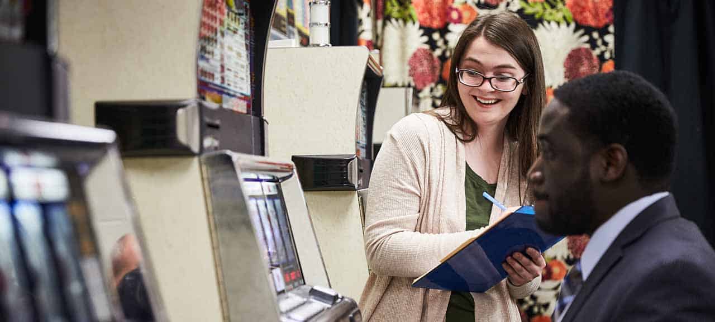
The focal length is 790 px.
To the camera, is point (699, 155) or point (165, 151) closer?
point (165, 151)

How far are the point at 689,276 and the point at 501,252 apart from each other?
67 centimetres

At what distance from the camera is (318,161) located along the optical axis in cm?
245

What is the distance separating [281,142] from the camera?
248 centimetres

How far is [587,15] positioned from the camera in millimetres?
4277

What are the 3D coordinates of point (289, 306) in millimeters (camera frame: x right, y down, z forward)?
(-123, 261, 1412)

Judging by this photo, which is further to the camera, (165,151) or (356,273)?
(356,273)

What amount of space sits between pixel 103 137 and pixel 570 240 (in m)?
3.76

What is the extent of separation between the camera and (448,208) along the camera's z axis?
190 centimetres

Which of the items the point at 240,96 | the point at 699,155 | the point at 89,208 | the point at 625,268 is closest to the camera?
the point at 89,208

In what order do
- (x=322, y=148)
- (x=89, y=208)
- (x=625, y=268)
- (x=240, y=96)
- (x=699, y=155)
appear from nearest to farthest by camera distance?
(x=89, y=208), (x=625, y=268), (x=240, y=96), (x=322, y=148), (x=699, y=155)

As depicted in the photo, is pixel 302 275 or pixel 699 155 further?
pixel 699 155

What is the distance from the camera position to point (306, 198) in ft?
8.28

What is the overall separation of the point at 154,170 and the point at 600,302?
72 centimetres

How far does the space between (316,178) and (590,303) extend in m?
1.35

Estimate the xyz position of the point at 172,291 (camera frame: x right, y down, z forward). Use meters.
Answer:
(-0.29, 0.21, 1.24)

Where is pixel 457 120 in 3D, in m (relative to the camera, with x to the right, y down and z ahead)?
(0.26, -0.10, 2.02)

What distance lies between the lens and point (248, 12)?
1.67 meters

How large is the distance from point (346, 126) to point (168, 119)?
134cm

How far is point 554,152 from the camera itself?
1.24 metres

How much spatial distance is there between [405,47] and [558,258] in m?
1.42

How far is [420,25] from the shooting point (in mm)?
4312

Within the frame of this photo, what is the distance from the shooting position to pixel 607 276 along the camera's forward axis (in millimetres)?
1222
